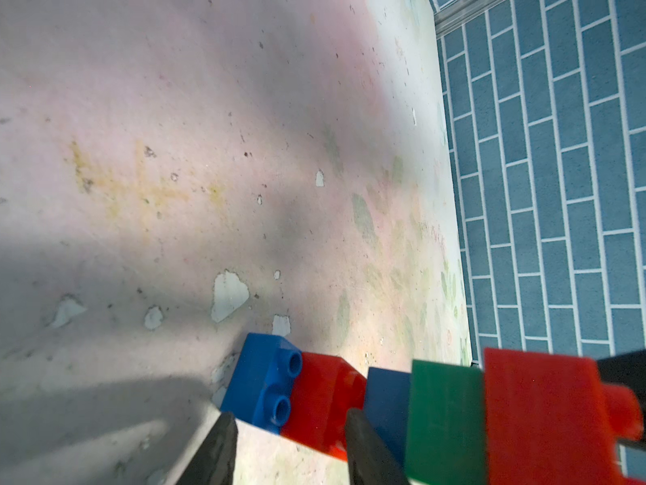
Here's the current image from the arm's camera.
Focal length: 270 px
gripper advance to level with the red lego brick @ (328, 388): 0.7 cm
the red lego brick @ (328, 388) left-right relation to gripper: right
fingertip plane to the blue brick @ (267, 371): 1.1 cm
